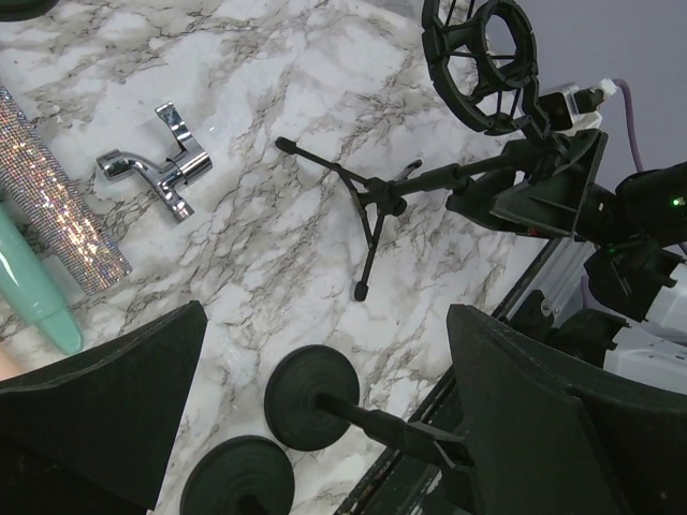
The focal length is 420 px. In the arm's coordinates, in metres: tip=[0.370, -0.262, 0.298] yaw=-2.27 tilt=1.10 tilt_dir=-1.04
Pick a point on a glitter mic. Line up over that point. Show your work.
Glitter mic: at (32, 176)
Going straight down, the gripper lands at: (170, 314)
Gap right in the picture ~ -0.105 m
Gap up in the picture ~ 0.099 m
Picture right, in the arm's axes = (cos(yaw), sin(yaw)) = (cos(-2.27), sin(-2.27)) = (-0.644, -0.765)
Picture up, in the arm's axes = (-sin(yaw), cos(yaw)) = (0.765, -0.644)
Move = gap right * picture right + gap up * picture up = -0.105 * (-0.644, -0.765) + 0.099 * (0.765, -0.644) = (0.143, 0.017) m
Goal = tip + move = (0.370, -0.262) + (0.143, 0.017) = (0.513, -0.245) m
Distance to move = sqrt(0.143**2 + 0.017**2) = 0.144 m
Lined up before moving (within 0.02 m)? 0.144 >= 0.02, so no
